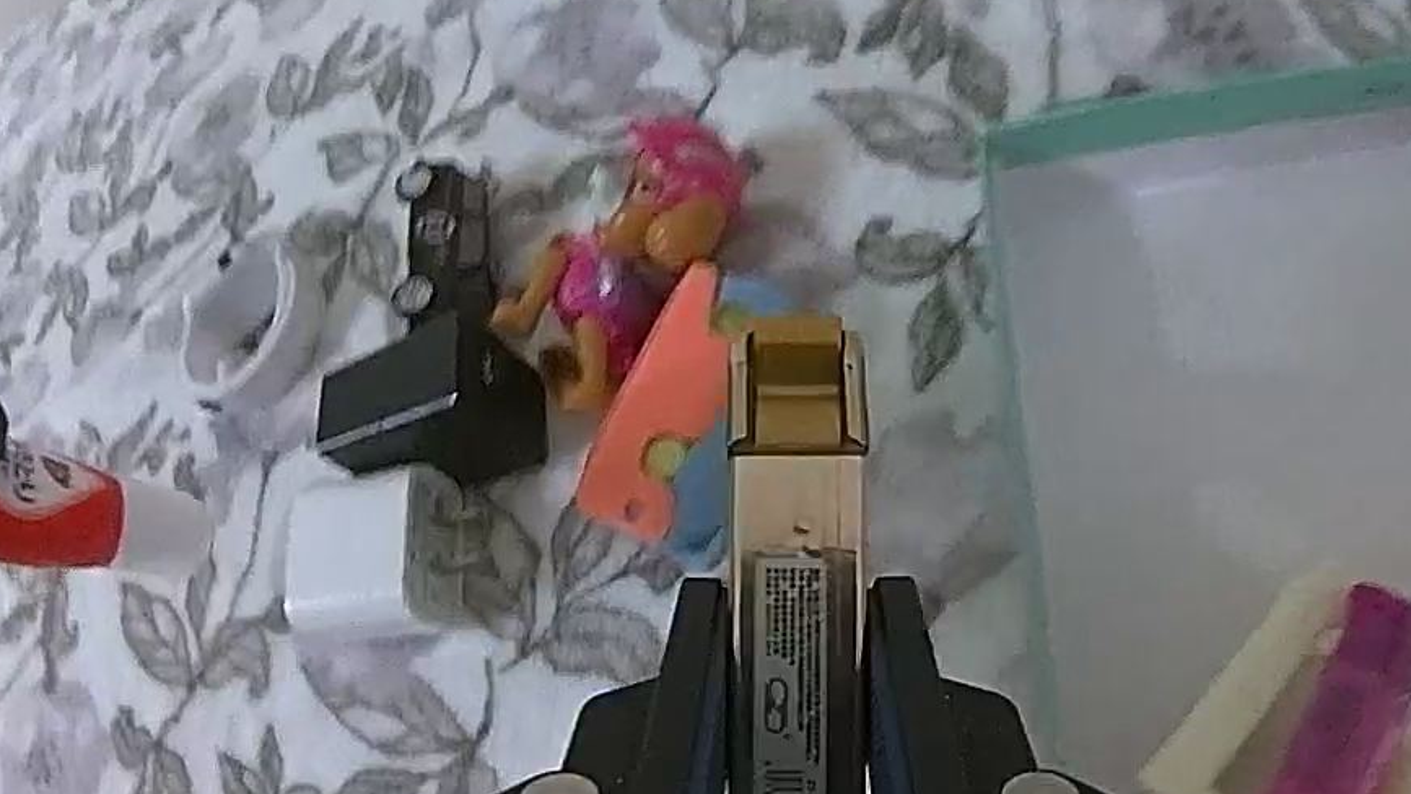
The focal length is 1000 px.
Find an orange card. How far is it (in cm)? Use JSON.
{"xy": [663, 420], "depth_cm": 23.1}
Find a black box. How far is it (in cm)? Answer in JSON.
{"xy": [427, 412], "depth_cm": 22.9}
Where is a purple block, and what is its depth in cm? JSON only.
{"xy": [1338, 721], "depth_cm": 14.0}
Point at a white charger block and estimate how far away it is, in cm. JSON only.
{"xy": [353, 558], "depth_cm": 23.2}
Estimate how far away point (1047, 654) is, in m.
0.196
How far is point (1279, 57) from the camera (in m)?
0.248
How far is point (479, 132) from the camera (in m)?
0.331
